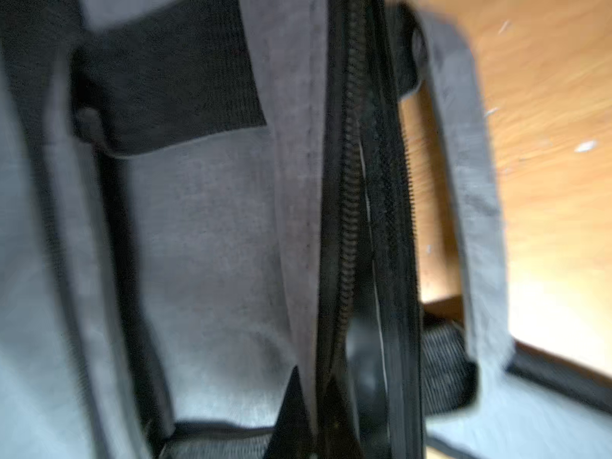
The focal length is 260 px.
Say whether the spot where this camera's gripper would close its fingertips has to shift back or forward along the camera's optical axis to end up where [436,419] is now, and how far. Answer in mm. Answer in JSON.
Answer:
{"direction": "forward", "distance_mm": 22}

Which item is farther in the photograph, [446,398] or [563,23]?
[446,398]

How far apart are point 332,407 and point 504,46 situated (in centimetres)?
13.0

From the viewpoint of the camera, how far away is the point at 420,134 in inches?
4.06

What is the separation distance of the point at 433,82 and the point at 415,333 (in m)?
0.089

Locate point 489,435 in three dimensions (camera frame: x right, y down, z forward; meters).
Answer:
(0.080, 0.085, 0.114)

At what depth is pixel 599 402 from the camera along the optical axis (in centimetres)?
10.1

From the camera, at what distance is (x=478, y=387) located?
0.110m

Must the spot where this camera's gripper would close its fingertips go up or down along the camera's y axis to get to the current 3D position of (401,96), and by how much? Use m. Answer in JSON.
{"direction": "up", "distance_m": 0.099}

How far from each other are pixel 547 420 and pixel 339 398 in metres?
0.098

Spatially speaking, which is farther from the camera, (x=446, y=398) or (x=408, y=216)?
(x=446, y=398)

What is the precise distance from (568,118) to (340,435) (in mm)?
127

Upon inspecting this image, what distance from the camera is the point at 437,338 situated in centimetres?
11.2

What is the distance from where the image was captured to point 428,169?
0.344 ft

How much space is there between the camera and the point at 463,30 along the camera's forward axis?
9.6cm

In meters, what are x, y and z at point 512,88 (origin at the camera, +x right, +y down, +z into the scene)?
(0.077, -0.049, 0.097)

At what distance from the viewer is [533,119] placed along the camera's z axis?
98 millimetres

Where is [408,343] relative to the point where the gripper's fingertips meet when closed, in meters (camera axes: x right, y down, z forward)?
(0.040, -0.010, 0.003)

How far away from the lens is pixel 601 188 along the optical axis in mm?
97

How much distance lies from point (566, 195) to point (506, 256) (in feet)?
0.099

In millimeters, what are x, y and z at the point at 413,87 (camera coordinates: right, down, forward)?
(41, -51, 100)

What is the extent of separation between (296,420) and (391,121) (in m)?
0.091

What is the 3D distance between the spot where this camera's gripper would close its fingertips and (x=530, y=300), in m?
0.096

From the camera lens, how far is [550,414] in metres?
0.106
